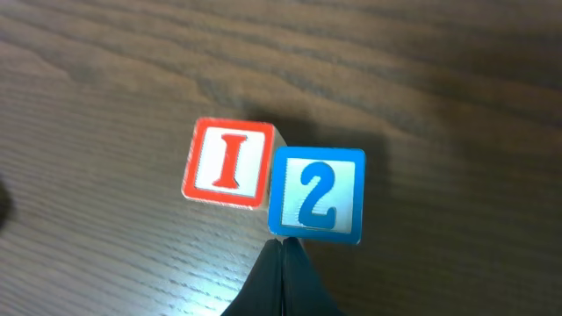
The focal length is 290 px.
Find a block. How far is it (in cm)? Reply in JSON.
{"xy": [319, 174], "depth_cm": 9.2}
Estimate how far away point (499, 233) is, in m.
0.11
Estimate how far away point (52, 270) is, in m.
0.14
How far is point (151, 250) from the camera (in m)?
0.13
